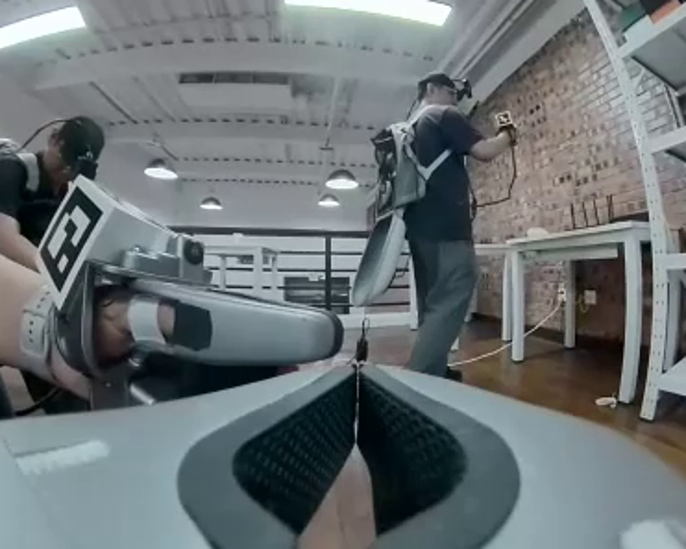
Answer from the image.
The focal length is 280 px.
Is it point column 428, row 202 or point column 241, row 43 that's farther from the camera?
a) point column 428, row 202
b) point column 241, row 43

b

What is the depth value of point column 365, row 34?
a) 206 cm
b) 445 cm

a

camera to point column 442, row 228 longer than camera to point column 152, row 130?
a) No
b) Yes

a

what depth is point column 156, row 187 at
a) 4657 cm
b) 2131 cm
c) 975 cm
d) 446 cm

d

Report the point-to-point distance between point column 498, row 43 and point column 442, row 228.
a) 236 cm
b) 76 cm
c) 134 cm
d) 43 cm

a

